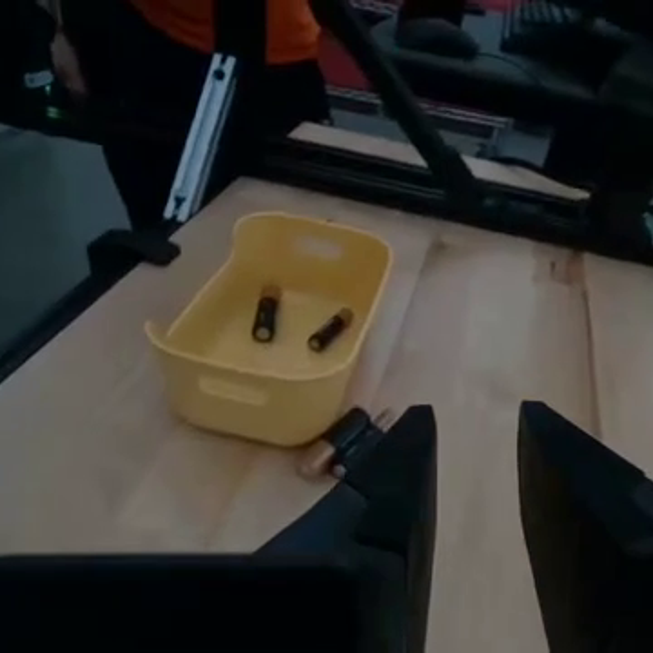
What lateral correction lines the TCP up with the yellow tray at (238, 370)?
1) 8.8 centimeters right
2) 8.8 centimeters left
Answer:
2) 8.8 centimeters left
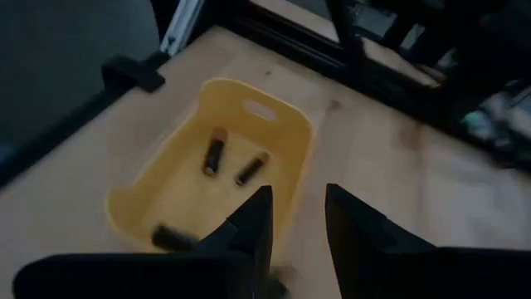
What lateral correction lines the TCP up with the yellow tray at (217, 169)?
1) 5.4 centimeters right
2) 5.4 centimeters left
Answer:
2) 5.4 centimeters left
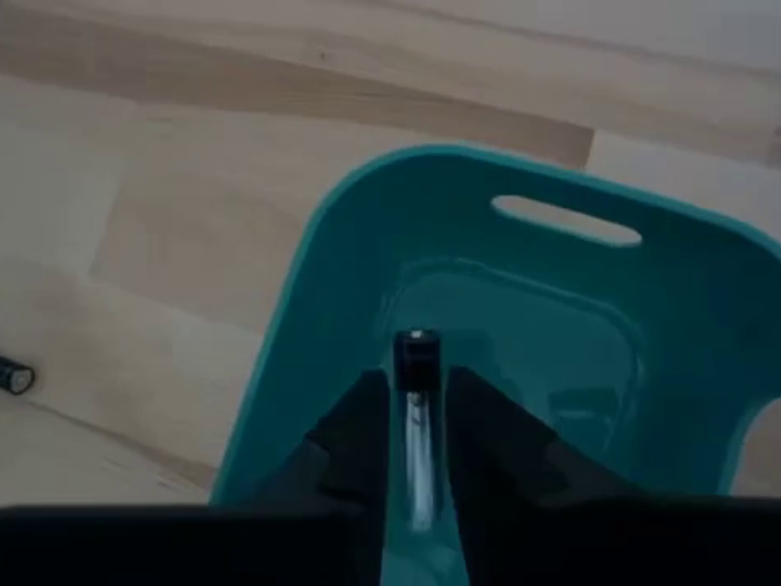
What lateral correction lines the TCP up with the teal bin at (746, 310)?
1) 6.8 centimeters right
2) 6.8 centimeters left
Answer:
1) 6.8 centimeters right
